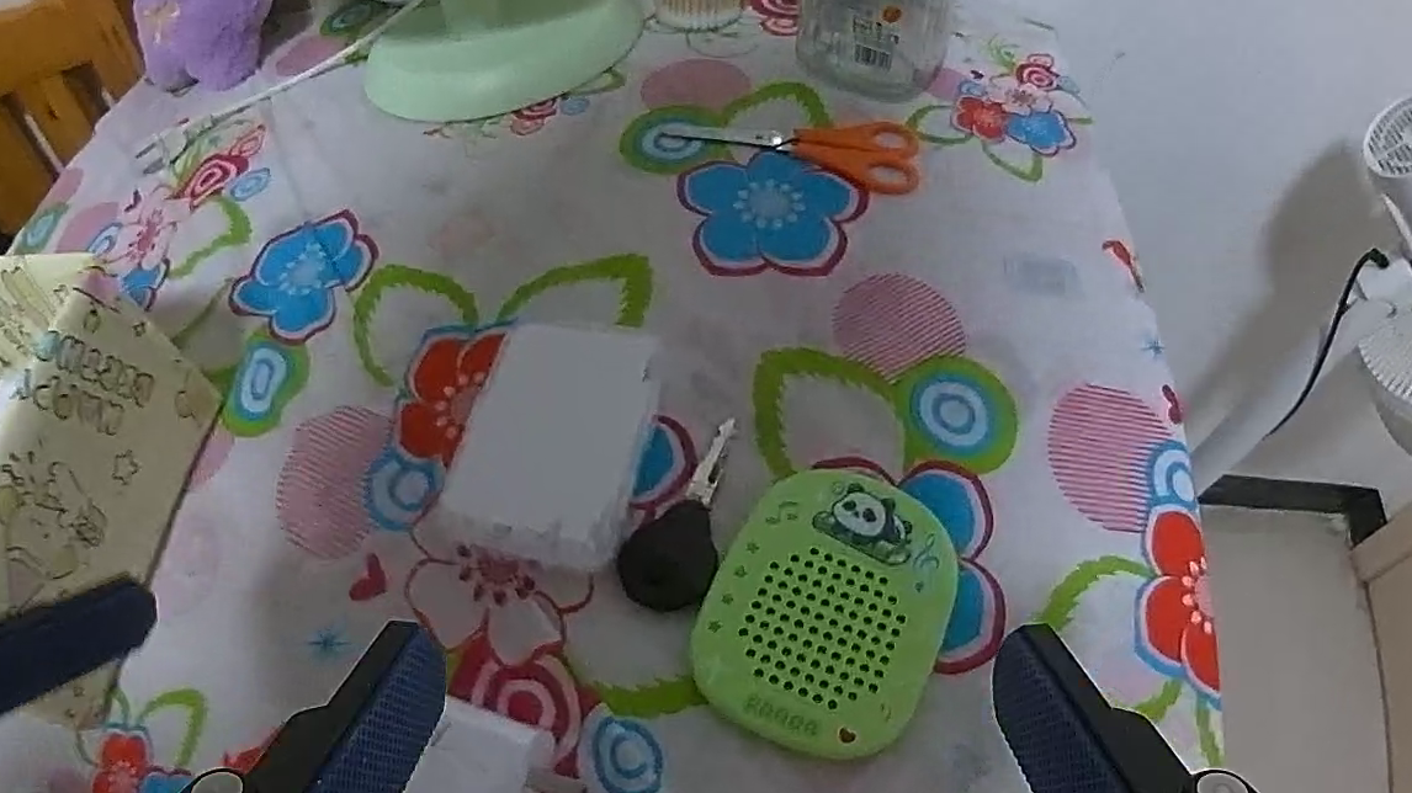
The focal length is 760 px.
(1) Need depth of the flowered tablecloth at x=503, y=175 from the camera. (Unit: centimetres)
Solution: about 34.8 cm
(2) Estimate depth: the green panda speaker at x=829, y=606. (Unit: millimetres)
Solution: about 227 mm
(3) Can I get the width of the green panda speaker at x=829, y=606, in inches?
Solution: about 2.9 in
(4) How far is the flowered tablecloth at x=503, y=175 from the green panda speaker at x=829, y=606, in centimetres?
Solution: about 25.6 cm
